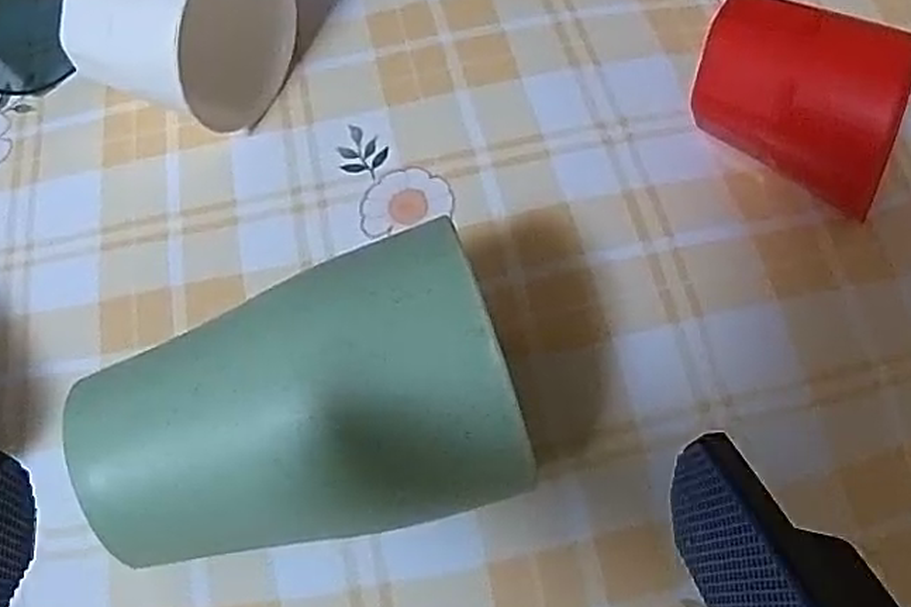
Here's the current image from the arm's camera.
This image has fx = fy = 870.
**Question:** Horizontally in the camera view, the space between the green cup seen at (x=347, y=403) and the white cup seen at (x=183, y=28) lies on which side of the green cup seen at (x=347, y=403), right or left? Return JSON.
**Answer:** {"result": "left"}

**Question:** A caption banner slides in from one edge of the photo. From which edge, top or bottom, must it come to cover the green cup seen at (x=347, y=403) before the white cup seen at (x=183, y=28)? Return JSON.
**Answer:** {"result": "bottom"}

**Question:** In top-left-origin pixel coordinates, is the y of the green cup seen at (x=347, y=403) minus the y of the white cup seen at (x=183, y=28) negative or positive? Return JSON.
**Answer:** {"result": "positive"}

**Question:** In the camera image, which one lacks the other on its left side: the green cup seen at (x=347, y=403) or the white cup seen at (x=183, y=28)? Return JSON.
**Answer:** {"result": "the white cup"}

